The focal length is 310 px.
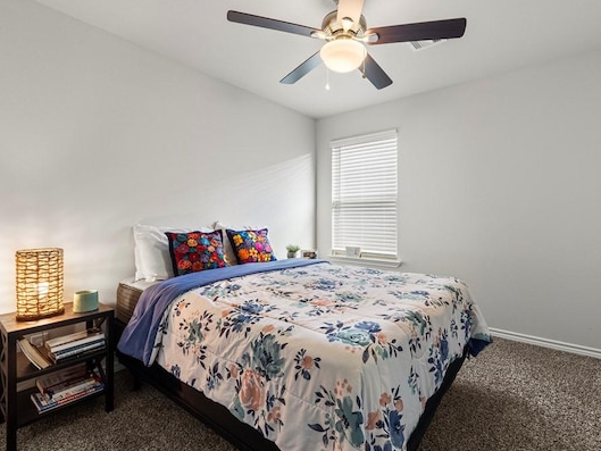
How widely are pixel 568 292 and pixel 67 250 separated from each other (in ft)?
13.3

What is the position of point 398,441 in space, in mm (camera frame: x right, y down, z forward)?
(353, 772, 1113)

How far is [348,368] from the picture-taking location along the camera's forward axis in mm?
1095

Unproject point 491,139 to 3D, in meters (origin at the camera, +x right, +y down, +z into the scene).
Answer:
(1.93, -0.87, 3.02)

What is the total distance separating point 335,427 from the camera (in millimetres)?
1083

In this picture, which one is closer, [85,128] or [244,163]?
[85,128]

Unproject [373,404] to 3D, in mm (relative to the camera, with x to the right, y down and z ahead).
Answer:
(252, 612, 1067)

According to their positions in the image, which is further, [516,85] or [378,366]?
[516,85]

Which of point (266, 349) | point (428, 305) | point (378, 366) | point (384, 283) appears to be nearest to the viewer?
point (378, 366)

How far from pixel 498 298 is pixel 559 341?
581mm

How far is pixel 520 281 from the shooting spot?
2.88m

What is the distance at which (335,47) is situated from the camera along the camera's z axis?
1672 millimetres

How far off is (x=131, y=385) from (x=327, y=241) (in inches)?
109

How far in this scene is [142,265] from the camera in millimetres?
2526

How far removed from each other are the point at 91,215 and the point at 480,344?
3003mm

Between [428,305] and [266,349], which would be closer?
[266,349]

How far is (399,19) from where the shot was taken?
217 cm

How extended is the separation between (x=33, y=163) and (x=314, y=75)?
2.38 meters

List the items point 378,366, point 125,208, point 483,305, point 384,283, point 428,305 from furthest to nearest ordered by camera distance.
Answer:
point 483,305
point 125,208
point 384,283
point 428,305
point 378,366

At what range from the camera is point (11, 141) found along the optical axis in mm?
2092

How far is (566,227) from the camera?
8.65 ft

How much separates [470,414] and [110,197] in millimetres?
2935

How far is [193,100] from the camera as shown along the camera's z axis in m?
3.07
